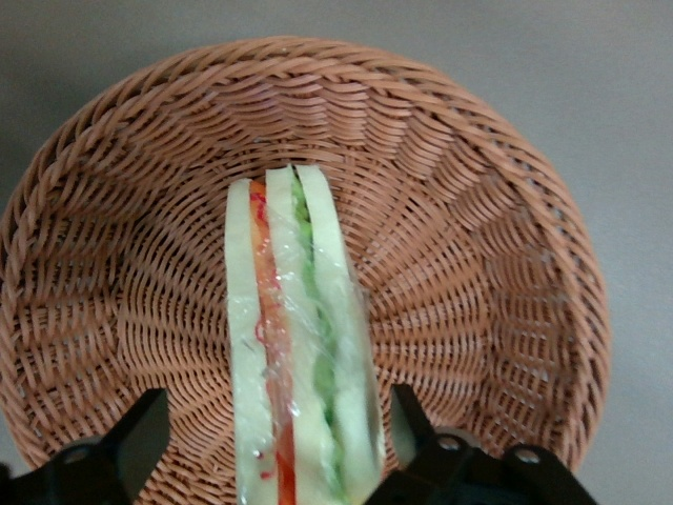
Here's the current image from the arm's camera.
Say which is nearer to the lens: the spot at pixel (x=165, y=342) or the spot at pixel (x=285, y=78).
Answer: spot at pixel (x=285, y=78)
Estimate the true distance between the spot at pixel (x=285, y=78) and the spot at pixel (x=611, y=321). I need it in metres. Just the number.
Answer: 0.225
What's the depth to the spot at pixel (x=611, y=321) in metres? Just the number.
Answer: 0.238
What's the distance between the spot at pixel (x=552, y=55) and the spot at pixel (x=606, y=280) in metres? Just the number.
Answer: 0.128
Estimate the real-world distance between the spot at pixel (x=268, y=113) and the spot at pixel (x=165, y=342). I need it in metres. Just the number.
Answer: 0.143
